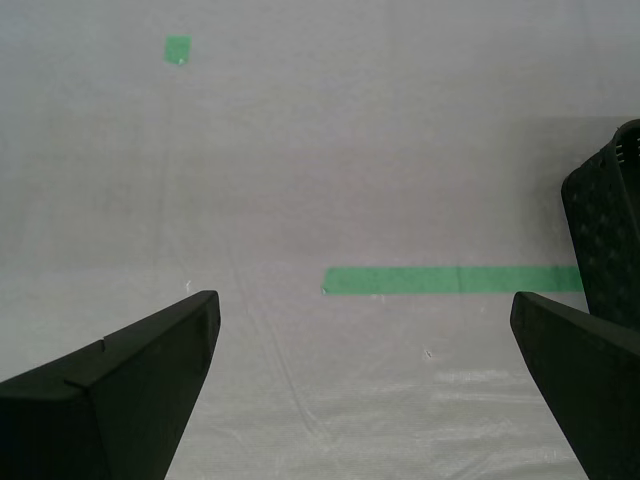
point [198, 120] vs point [289, 365] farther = point [198, 120]
point [187, 361] camera range (cm) = 8.7
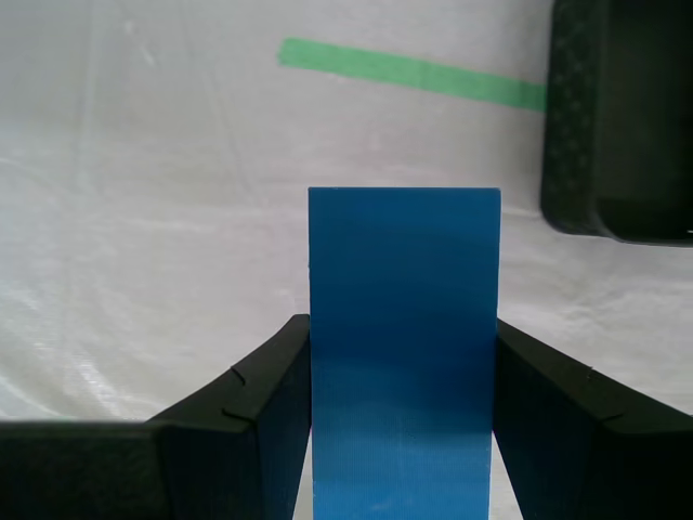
point [347, 469] vs point [591, 111] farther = point [591, 111]
point [47, 147] camera range (cm) = 24.4
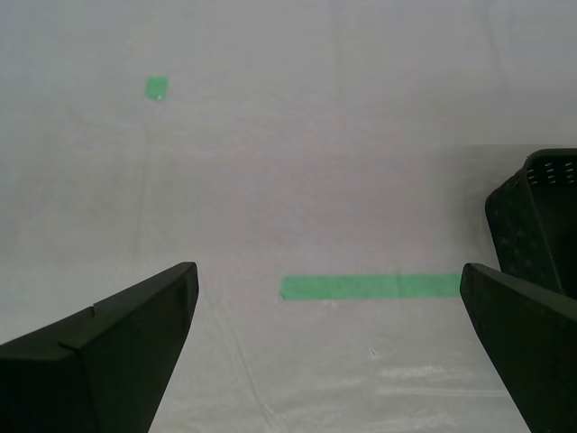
point [315, 335] vs point [326, 150] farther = point [326, 150]
point [224, 110] camera range (cm) = 32.2
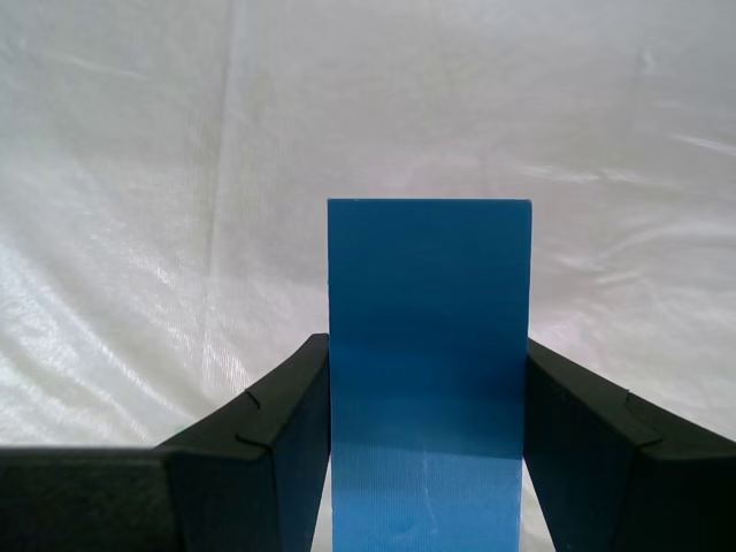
point [276, 209] vs point [492, 488] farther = point [276, 209]
point [168, 107] camera range (cm) = 18.4
